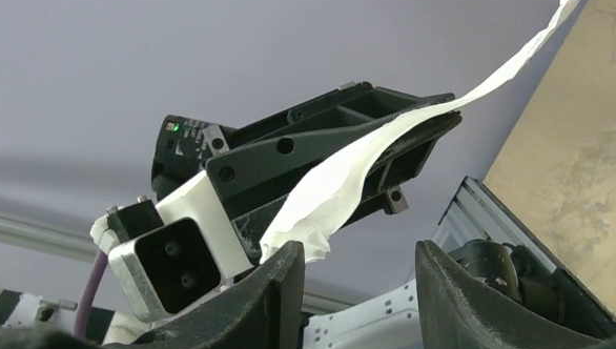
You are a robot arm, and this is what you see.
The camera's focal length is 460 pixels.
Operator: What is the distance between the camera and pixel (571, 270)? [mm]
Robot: 480 millimetres.
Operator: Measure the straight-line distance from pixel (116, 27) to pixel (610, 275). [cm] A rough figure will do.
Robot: 64 centimetres.
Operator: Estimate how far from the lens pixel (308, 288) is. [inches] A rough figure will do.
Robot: 32 inches.
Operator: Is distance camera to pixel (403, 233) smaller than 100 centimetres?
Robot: Yep.
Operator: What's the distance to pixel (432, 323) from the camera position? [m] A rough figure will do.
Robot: 0.11 metres.
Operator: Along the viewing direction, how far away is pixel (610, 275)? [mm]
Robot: 431 millimetres.
